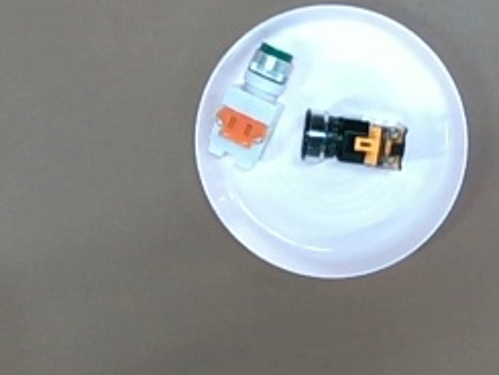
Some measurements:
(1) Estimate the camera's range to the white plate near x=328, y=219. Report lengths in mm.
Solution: 555 millimetres.
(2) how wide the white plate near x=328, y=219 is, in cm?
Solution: 18.4 centimetres.
